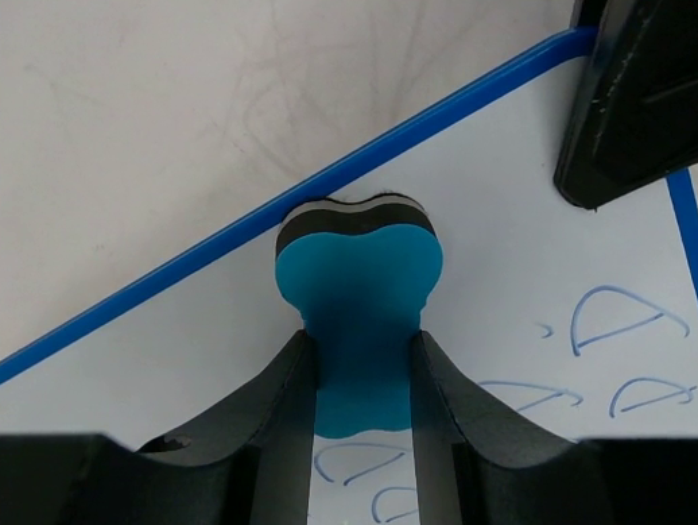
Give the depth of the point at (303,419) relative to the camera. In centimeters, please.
Roughly 10 centimeters
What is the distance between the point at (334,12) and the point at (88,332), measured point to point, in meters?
Roughly 0.22 meters
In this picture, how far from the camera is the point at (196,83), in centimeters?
Roughly 32 centimeters
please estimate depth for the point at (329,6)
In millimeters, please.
Roughly 293 millimeters
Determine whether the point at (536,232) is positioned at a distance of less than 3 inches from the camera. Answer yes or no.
No
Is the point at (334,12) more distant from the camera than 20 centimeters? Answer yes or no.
Yes
